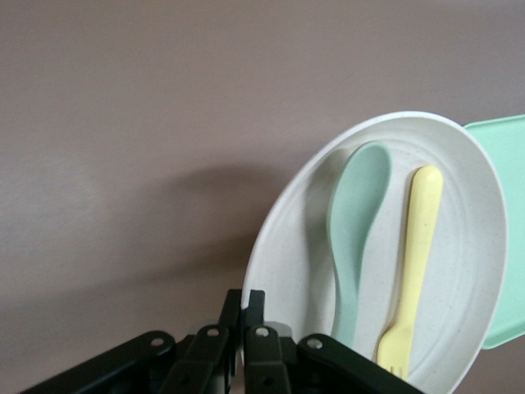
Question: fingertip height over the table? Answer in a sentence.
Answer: I'd estimate 121 millimetres.

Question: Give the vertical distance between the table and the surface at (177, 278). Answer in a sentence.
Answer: It's 0 millimetres up.

